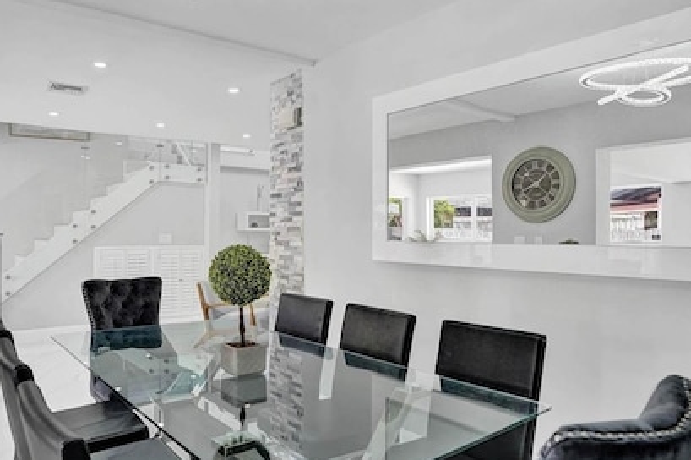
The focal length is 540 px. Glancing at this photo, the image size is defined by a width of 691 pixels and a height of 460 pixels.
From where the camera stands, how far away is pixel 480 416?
1.87 metres

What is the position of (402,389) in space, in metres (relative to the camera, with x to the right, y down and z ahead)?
(0.22, 0.63, 2.19)

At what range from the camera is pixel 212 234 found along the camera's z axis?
833 cm

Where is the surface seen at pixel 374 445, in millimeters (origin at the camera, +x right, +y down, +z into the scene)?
(79, 635, 1621)

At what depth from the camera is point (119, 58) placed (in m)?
3.95

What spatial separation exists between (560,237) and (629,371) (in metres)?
0.63

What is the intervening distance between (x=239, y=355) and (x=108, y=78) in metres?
3.20

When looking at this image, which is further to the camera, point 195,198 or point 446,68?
point 195,198

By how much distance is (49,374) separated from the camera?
5.02 meters

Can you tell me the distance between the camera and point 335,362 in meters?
2.58

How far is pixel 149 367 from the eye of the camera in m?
2.44

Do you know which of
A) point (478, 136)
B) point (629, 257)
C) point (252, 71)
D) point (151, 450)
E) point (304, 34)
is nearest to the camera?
point (151, 450)

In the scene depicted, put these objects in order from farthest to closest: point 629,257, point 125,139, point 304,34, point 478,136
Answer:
point 125,139 > point 304,34 > point 478,136 > point 629,257

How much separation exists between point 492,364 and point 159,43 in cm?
299

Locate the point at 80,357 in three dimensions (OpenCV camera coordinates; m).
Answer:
(-1.35, 0.65, 2.65)

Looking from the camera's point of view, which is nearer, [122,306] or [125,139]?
[122,306]

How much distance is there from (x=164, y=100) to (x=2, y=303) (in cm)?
374

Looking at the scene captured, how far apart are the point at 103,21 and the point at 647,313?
3.27 m

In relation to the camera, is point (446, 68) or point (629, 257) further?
point (446, 68)

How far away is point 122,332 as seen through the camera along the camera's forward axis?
3.17m

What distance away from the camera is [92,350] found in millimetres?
2747

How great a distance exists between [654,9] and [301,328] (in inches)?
90.5

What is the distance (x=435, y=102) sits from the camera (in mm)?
3177
